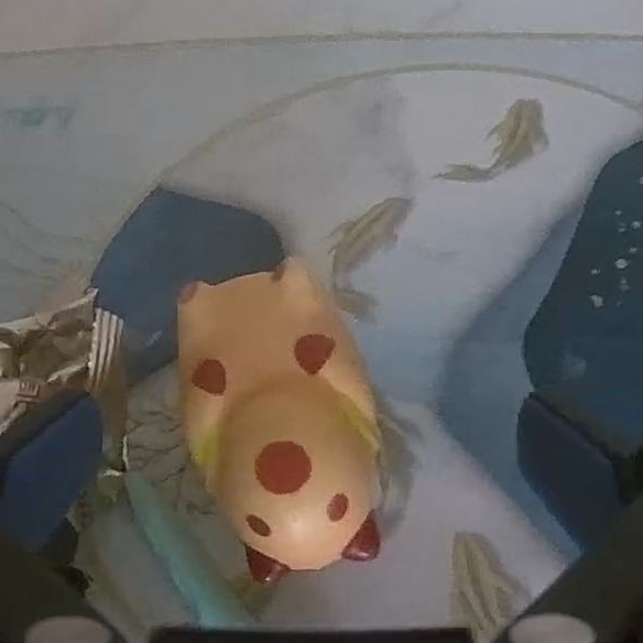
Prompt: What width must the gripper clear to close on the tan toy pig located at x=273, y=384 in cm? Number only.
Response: 4.6

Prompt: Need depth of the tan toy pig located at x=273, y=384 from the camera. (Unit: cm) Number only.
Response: 19.2

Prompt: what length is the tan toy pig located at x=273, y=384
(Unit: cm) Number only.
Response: 7.5

